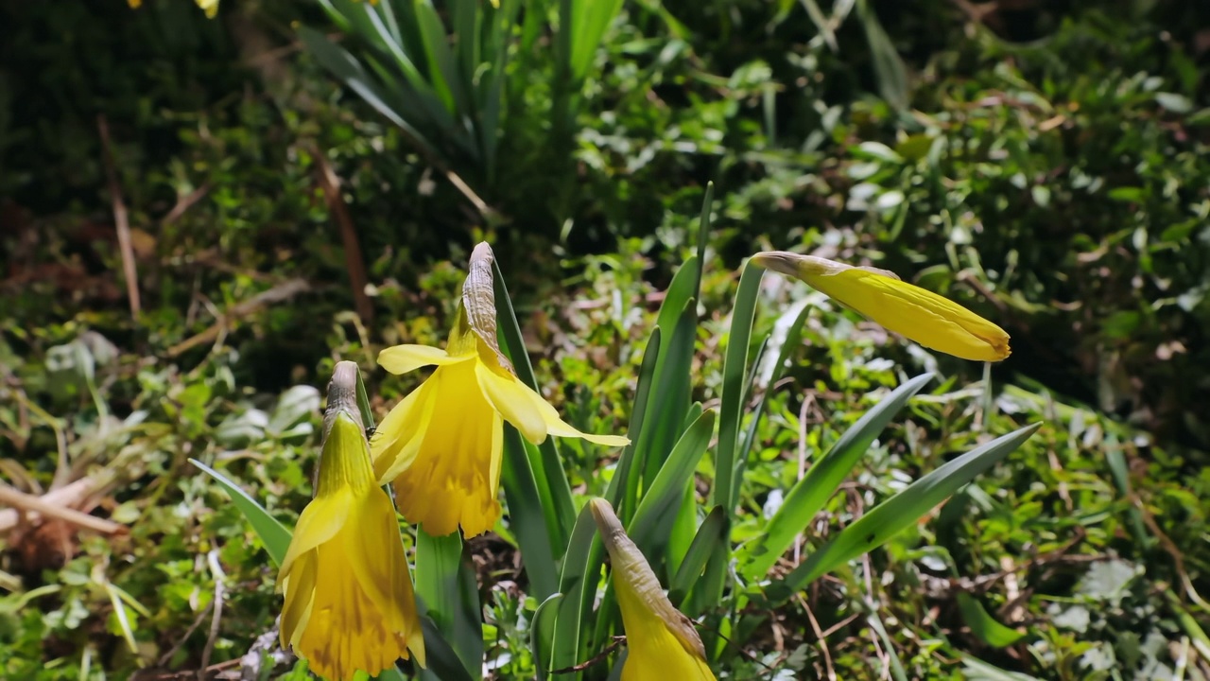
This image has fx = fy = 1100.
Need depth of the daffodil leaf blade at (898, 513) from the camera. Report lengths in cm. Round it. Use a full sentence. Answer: Along the camera's viewing axis, the daffodil leaf blade at (898, 513) is 24 centimetres out.
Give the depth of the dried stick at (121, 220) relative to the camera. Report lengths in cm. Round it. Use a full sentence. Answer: The camera sees the dried stick at (121, 220) at a depth of 42 centimetres.
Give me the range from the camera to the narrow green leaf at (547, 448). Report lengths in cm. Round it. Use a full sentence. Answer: Relative to the camera, the narrow green leaf at (547, 448) sits at a depth of 25 centimetres.
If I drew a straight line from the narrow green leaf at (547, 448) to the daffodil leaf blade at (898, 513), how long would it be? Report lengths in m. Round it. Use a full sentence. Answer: The distance from the narrow green leaf at (547, 448) to the daffodil leaf blade at (898, 513) is 0.08 metres.
